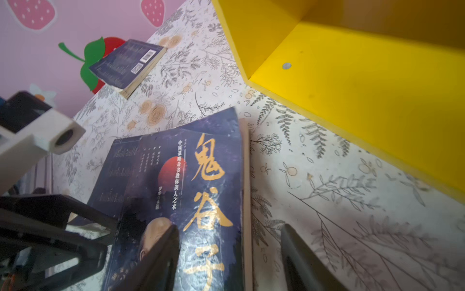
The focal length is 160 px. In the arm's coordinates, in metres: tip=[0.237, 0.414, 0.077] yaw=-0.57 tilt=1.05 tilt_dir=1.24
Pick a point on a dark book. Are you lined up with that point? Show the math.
Dark book: at (123, 69)
Going straight down, the gripper lands at: (250, 237)
Error right in the picture ≈ -0.269 m
Error up in the picture ≈ 0.316 m
Picture right, in the arm's axes = (cos(yaw), sin(yaw)) = (cos(-0.57), sin(-0.57)) = (0.842, -0.540)
Picture up, in the arm's axes = (-sin(yaw), cos(yaw)) = (0.540, 0.842)
Move = error right * picture right + error up * picture up = -0.269 * (0.842, -0.540) + 0.316 * (0.540, 0.842) = (-0.056, 0.411) m
Goal = tip + move = (0.237, 0.414) + (-0.056, 0.411) = (0.181, 0.825) m
Length of the move = sqrt((-0.056)^2 + 0.411^2) = 0.415 m
Lined up (within 0.02 m)? 0.415 >= 0.02, so no
